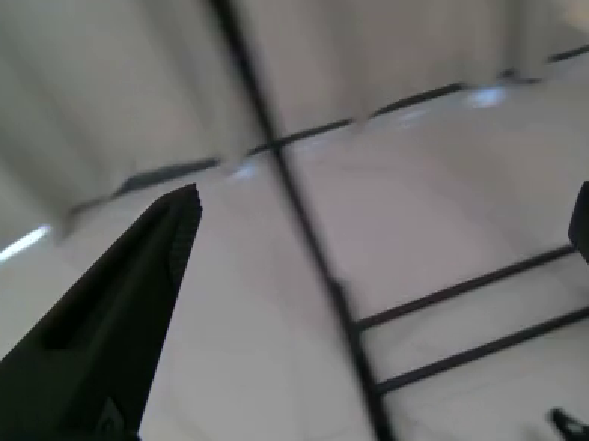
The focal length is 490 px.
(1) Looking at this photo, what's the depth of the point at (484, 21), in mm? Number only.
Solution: 1329
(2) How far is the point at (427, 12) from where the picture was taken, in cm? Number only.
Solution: 135.3
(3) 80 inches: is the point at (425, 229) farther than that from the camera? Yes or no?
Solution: No
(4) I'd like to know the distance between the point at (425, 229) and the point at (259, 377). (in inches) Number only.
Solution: 19.4
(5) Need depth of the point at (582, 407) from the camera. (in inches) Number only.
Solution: 29.5
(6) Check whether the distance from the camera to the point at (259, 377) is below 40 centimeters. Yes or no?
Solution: No
